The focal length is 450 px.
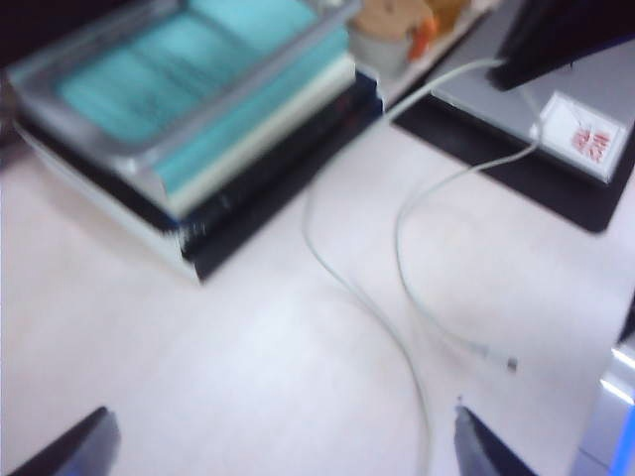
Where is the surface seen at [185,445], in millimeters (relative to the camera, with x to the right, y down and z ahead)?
(-101, 147, 323)

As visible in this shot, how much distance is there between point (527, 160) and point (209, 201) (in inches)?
13.90

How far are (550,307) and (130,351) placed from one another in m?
0.363

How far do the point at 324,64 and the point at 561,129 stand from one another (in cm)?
28.1

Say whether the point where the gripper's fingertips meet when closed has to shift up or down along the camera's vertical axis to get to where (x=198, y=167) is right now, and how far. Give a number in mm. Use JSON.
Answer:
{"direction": "up", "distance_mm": 96}

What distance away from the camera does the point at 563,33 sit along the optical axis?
0.211 metres

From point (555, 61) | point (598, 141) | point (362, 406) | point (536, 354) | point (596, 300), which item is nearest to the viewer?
point (555, 61)

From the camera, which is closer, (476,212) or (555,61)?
(555,61)

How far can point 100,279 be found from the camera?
1.265 feet

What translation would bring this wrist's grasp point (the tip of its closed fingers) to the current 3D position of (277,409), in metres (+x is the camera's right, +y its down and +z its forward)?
(-0.028, 0.091, 0.247)

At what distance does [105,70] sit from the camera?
381 millimetres

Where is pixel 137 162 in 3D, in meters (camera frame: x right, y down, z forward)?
(-0.136, -0.056, 0.327)

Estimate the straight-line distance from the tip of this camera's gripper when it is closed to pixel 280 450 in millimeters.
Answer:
260

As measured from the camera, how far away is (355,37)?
1.653ft

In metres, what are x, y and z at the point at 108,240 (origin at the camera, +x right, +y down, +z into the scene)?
(-0.195, 0.001, 0.407)

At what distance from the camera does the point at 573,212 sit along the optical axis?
0.473 metres

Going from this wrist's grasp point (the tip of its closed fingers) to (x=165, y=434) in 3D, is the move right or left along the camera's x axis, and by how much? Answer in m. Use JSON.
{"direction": "left", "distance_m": 0.106}

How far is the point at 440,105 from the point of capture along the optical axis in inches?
20.98

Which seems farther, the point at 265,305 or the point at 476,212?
the point at 476,212

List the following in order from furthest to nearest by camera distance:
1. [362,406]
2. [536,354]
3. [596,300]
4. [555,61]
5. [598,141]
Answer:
[598,141]
[596,300]
[536,354]
[362,406]
[555,61]

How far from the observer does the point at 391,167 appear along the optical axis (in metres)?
0.489

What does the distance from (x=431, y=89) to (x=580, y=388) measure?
350mm

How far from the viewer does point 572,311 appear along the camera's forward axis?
0.412 meters

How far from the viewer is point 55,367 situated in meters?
0.343

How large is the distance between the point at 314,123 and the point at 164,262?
195mm

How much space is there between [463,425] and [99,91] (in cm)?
38.1

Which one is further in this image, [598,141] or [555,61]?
[598,141]
